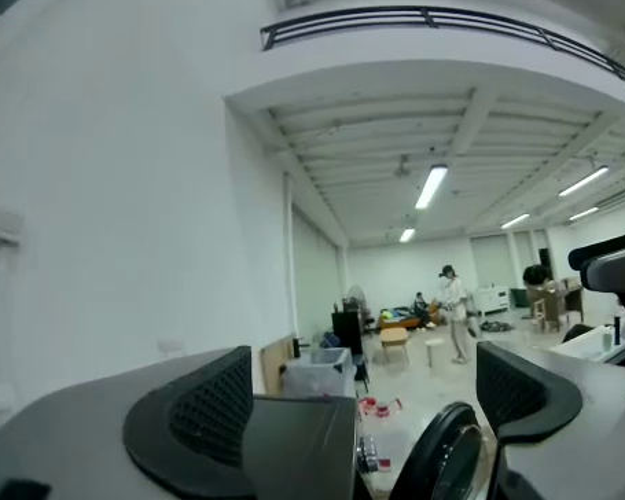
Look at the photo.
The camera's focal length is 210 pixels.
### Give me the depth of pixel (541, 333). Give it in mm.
About 2202 millimetres from the camera.

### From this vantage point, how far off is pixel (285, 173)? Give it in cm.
Maybe 236.7 centimetres.

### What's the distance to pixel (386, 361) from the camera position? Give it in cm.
Around 339.9 centimetres.

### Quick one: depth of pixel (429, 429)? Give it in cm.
About 35.9 centimetres.

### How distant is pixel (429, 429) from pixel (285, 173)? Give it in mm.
2478 millimetres or so.

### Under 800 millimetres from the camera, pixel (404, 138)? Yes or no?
No

